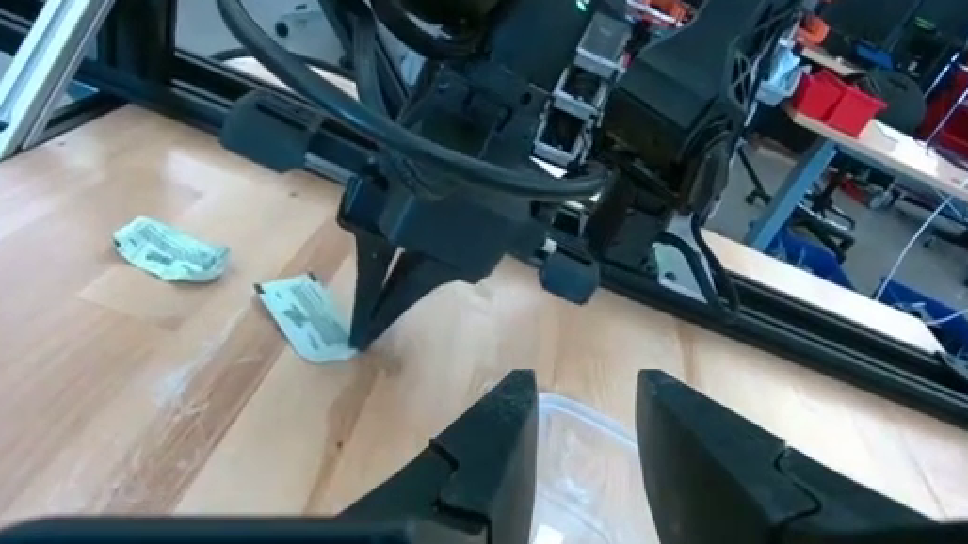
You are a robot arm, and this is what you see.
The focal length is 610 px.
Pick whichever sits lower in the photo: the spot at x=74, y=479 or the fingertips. the spot at x=74, y=479
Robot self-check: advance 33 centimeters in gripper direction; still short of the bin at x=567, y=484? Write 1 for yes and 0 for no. 0
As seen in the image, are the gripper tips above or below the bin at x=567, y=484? above
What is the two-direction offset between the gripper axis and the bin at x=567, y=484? right: 1.0 centimeters, down: 13.8 centimeters
